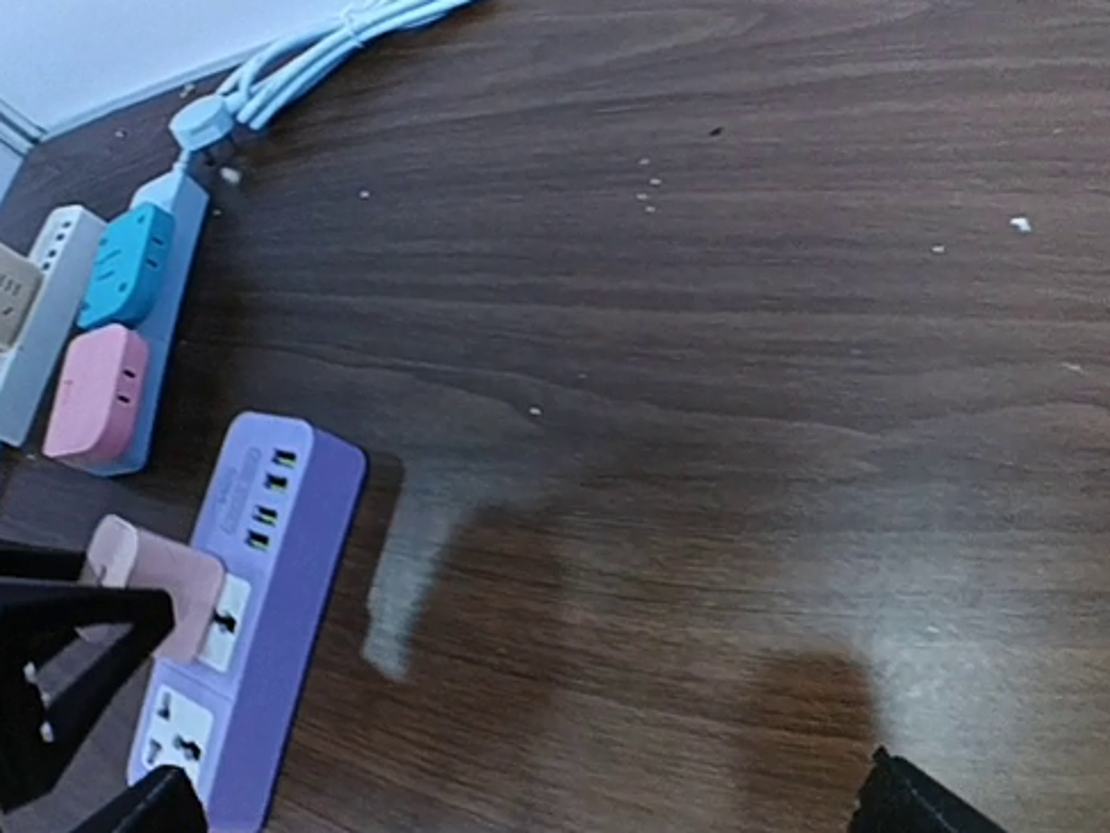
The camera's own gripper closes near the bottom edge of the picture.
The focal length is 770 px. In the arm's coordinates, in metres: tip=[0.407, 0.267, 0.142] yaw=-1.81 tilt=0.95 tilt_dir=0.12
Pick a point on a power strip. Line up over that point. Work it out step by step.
Power strip: pixel (3, 413)
Going straight down, the gripper lands at: (735, 780)
Gap right in the image ≈ -0.399 m
Gap up in the image ≈ 0.190 m
Image right, in the arm's axes = (cos(yaw), sin(yaw)) = (cos(-1.81), sin(-1.81)) = (-0.237, -0.972)
Image up, in the arm's axes = (-sin(yaw), cos(yaw)) = (0.972, -0.237)
Move = gap right · image right + gap up · image up = -0.399 · (-0.237, -0.972) + 0.190 · (0.972, -0.237) = (0.279, 0.343) m
New position = tip + move = (0.407, 0.267) + (0.279, 0.343) = (0.686, 0.610) m
Length of the move = √(0.279² + 0.343²) = 0.442 m
Lined up already (within 0.02 m)? 0.442 ≥ 0.02, so no
